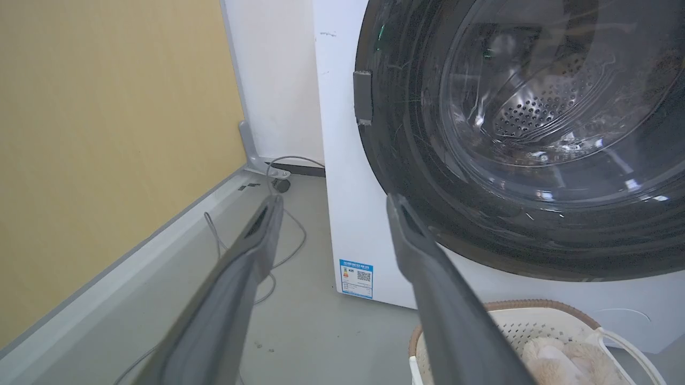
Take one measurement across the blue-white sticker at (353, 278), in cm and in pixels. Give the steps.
Physical size ~ 6.8 cm
Endpoints: (340, 278), (372, 279)
Size in the image = sqrt((372 - 340)**2 + (279 - 278)**2) = 32 px
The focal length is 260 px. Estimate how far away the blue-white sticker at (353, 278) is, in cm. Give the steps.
Distance = focal length * physical size / size in the image = 260 * 6.8 / 32 = 55.2 cm
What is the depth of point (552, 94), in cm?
31.5
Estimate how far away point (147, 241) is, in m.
0.727
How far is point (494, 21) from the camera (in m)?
0.279
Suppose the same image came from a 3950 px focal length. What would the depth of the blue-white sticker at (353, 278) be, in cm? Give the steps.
Distance = focal length * physical size / size in the image = 3950 * 6.8 / 32 = 839.4 cm
